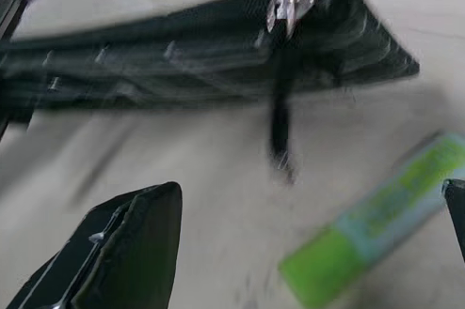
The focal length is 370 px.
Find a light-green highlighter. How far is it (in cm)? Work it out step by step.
Position in the image: (386, 211)
Edges: (367, 197), (402, 240)
Size in the image = √((402 − 367)² + (240 − 197)²) = 55 px
Physical size ≈ 2.5 cm
Distance = focal length × physical size ÷ size in the image = 370 × 2.5 ÷ 55 = 16.8 cm
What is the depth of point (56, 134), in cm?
31.3
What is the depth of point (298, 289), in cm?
16.9
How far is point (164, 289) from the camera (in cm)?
8.2
